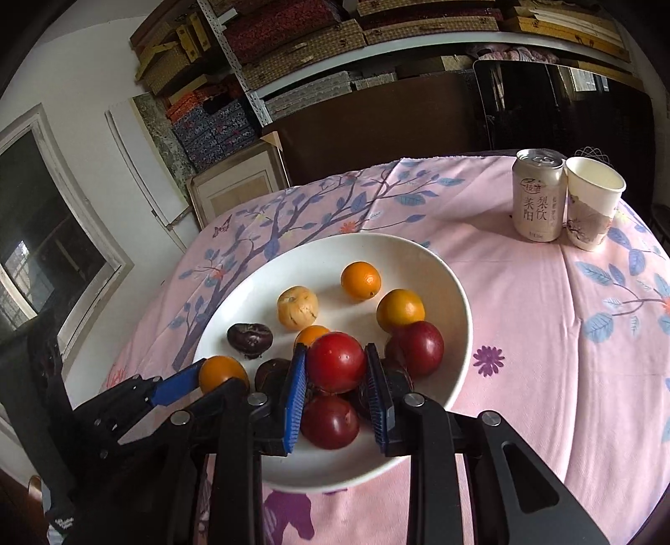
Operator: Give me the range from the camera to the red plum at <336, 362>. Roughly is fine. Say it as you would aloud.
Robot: eleven centimetres
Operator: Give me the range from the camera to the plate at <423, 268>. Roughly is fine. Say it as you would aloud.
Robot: twenty-two centimetres
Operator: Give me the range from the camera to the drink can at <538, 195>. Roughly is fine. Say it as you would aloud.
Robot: eighteen centimetres
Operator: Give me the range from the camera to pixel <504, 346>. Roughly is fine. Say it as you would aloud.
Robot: seventeen centimetres
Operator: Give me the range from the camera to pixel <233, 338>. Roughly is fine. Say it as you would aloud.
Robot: twenty-two centimetres
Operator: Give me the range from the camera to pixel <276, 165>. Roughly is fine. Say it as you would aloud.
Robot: one hundred four centimetres
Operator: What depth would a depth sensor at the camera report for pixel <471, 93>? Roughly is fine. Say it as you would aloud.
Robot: sixty-six centimetres
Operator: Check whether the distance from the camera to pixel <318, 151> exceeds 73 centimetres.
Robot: yep
